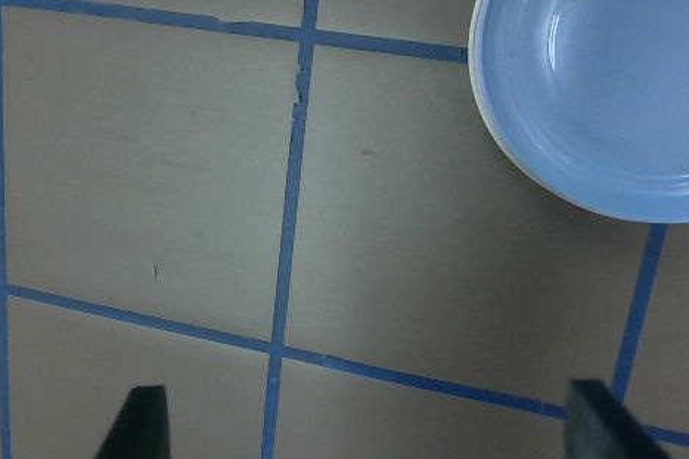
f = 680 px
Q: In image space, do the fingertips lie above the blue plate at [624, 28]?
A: No.
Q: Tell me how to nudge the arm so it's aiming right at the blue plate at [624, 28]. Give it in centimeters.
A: 17.3 cm right; 10.5 cm up.
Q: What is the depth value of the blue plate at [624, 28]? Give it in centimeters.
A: 40.7 cm.
